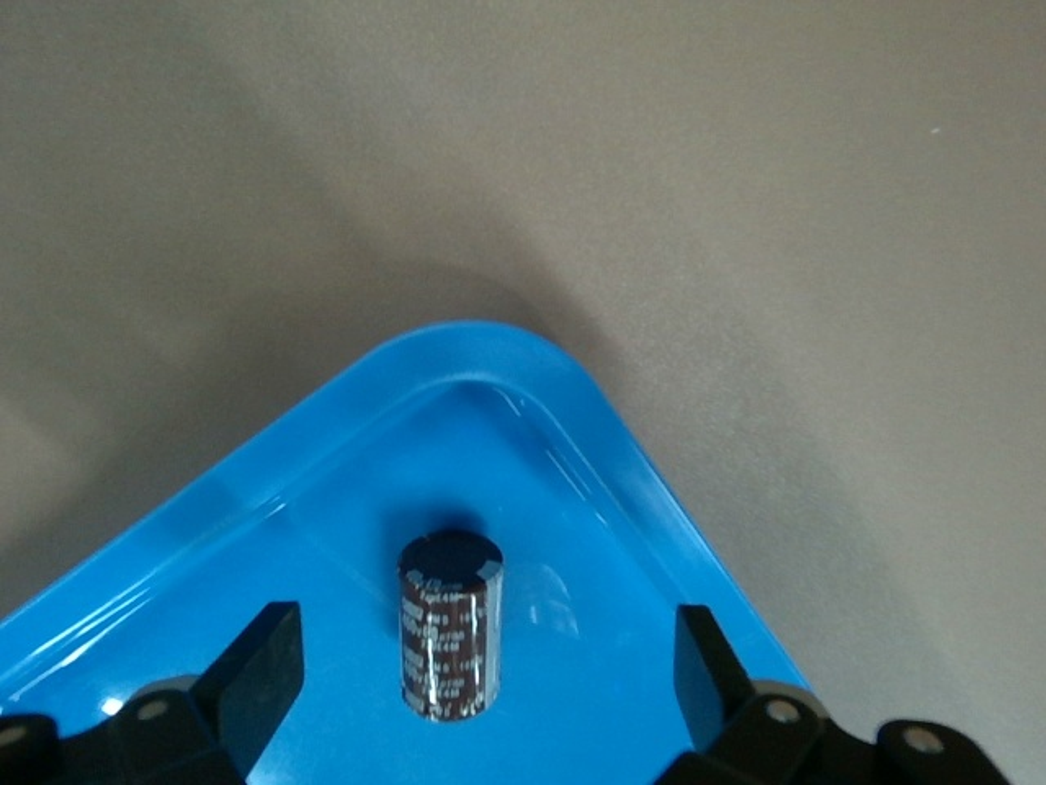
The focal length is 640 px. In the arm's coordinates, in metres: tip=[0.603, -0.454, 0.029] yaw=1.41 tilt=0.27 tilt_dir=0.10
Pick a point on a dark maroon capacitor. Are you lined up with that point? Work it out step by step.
Dark maroon capacitor: pixel (451, 571)
Going straight down, the gripper lands at: (488, 623)
Error right in the image ≈ -0.009 m
Error up in the image ≈ 0.012 m
Image right, in the arm's axes = (cos(yaw), sin(yaw)) = (cos(1.41), sin(1.41)) = (0.160, 0.987)
Image up, in the arm's axes = (-sin(yaw), cos(yaw)) = (-0.987, 0.160)
Move = error right × image right + error up × image up = -0.009 × (0.160, 0.987) + 0.012 × (-0.987, 0.160) = (-0.013, -0.007) m
Goal = tip + move = (0.603, -0.454) + (-0.013, -0.007) = (0.590, -0.461) m
Distance to move = √((-0.013)² + (-0.007)²) = 0.015 m
Lined up (within 0.02 m)? 0.015 < 0.02, so yes
